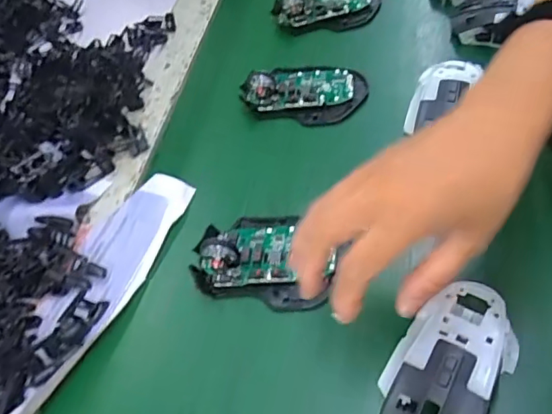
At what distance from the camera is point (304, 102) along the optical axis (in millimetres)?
464

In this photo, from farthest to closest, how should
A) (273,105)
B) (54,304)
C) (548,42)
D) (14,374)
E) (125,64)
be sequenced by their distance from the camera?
(125,64) > (273,105) > (54,304) > (14,374) > (548,42)

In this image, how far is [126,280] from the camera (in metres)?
0.413

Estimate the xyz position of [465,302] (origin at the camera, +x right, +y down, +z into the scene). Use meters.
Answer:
(0.127, 0.064, 0.330)

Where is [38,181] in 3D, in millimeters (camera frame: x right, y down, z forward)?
(-187, -22, 457)

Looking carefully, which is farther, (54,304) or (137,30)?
(137,30)

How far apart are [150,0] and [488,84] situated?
461mm

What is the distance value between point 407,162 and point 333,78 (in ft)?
0.807

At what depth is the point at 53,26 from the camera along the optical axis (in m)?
0.609

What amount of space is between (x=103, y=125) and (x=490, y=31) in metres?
0.370

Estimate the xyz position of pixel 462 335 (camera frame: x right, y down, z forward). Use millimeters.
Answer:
(113, 77, 299)

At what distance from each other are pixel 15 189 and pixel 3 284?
0.084 m

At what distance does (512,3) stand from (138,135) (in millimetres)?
369

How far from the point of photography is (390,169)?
0.836 feet

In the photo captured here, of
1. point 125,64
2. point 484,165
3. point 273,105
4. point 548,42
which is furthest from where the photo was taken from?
point 125,64

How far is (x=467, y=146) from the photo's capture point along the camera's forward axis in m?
0.249

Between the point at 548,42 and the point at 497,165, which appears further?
the point at 548,42

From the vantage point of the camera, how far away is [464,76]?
0.418 meters

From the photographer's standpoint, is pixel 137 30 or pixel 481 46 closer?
pixel 481 46

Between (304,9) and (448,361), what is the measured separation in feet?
1.298

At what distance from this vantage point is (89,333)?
15.28 inches

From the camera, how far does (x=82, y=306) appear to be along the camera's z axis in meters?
0.402

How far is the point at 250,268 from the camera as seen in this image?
37.9cm
